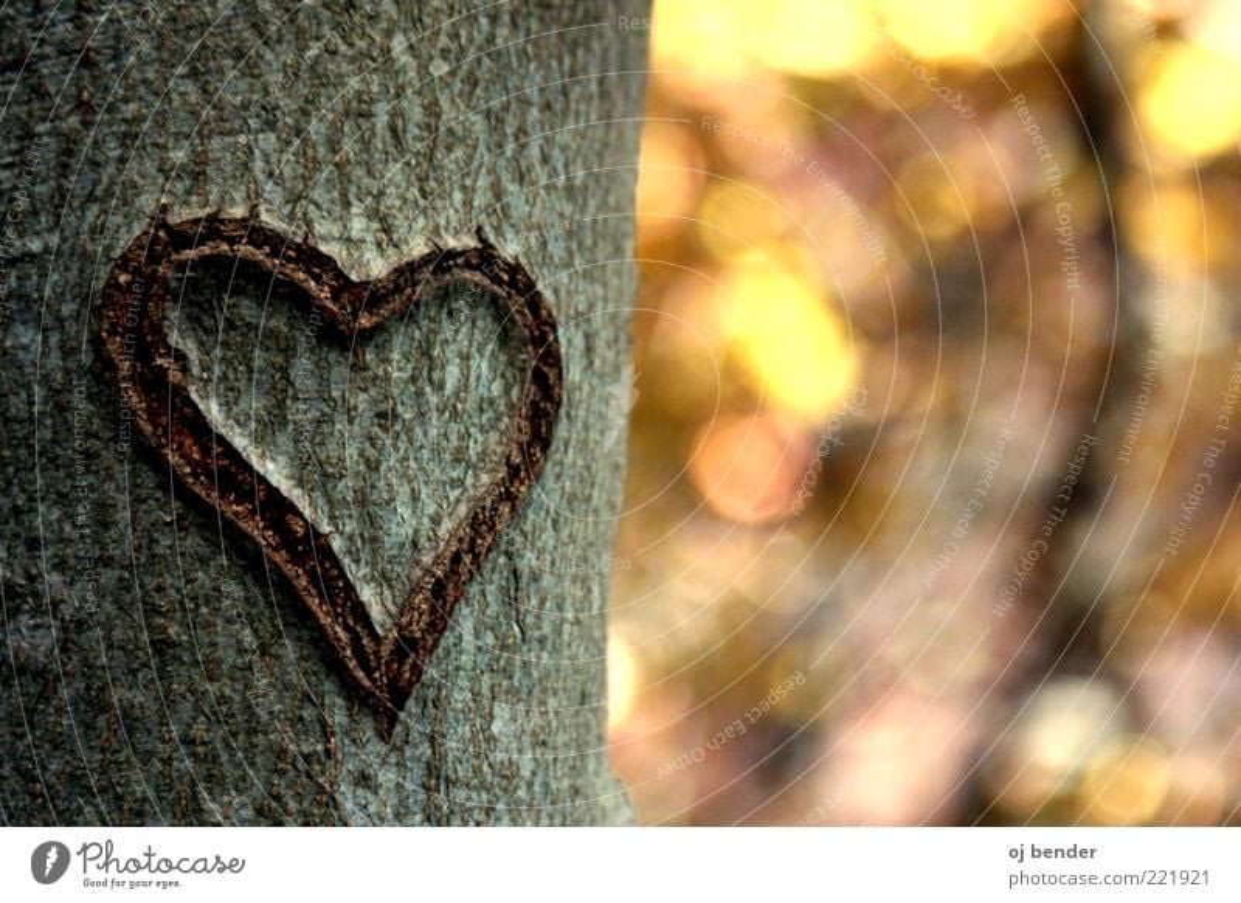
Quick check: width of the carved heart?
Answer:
~12.7 cm
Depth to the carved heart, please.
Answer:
~43.2 cm
